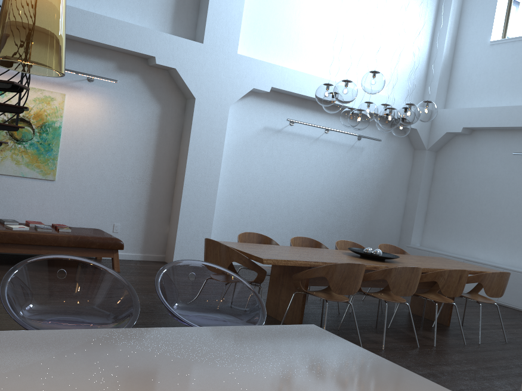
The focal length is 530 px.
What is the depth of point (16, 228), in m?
6.529
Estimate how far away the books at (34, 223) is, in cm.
701.8
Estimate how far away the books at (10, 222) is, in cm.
687.5
